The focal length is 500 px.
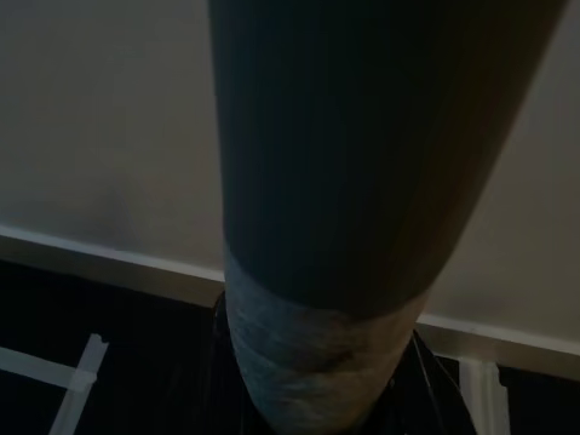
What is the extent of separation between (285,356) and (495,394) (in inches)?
33.71

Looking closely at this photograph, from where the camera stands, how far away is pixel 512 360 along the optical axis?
813 mm

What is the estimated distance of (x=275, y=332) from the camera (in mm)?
58

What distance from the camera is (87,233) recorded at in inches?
30.30

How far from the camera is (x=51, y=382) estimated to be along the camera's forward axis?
2.307ft

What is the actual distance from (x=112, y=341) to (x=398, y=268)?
2.562 feet

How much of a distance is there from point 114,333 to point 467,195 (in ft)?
2.594

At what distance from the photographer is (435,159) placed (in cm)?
5.5

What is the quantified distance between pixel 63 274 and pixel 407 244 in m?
0.874

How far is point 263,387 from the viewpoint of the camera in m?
0.062

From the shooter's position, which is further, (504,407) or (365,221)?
(504,407)

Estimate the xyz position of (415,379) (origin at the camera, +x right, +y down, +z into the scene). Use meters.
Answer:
(0.018, 0.023, 0.069)

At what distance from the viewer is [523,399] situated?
782mm

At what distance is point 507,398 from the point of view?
0.788m

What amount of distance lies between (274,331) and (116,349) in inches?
30.18

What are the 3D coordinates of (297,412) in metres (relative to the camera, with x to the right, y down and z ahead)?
(0.001, 0.025, 0.063)

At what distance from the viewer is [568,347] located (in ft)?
2.549

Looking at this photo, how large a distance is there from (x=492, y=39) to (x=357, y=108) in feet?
0.049

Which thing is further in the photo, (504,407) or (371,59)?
(504,407)

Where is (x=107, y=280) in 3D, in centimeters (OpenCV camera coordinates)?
(-30.8, 10.6, 81.7)
